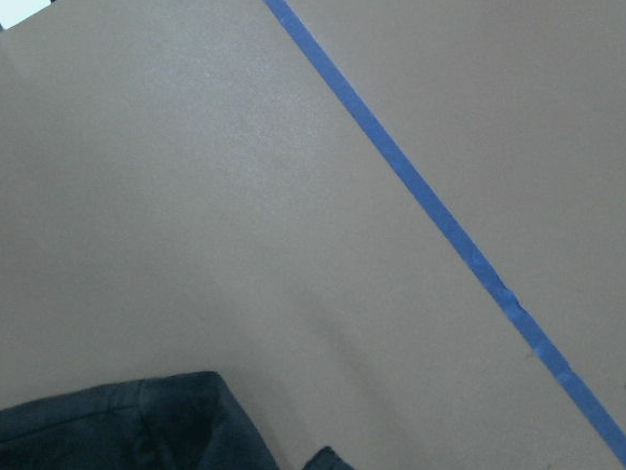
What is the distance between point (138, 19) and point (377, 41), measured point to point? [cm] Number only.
13.4
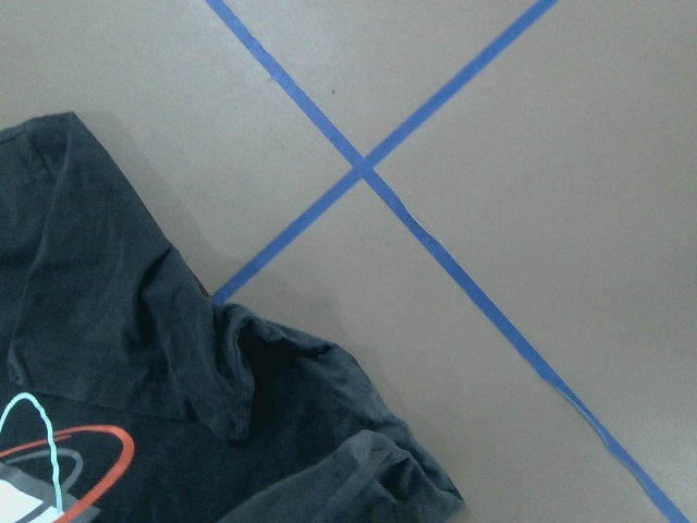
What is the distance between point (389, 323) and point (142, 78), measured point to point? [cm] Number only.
26.2
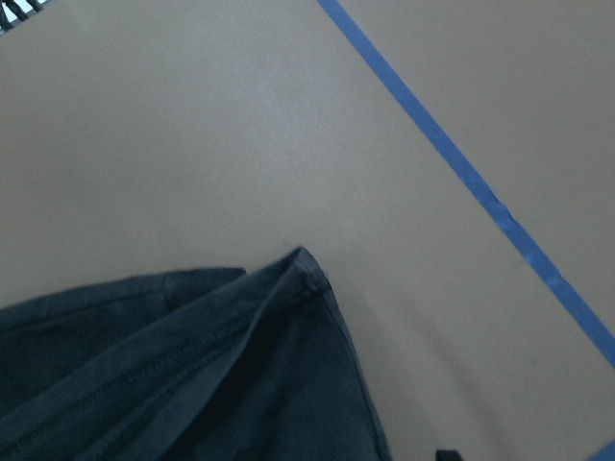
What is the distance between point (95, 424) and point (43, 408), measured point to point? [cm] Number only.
3.0
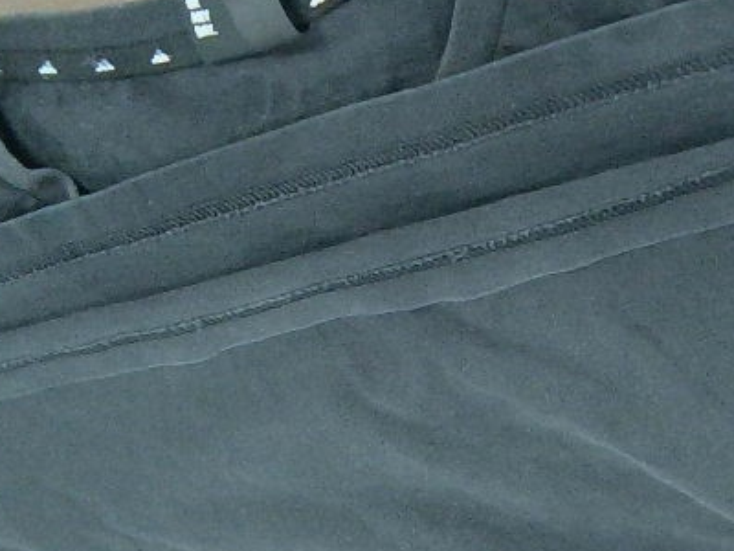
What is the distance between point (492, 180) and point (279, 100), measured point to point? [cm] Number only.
7.0
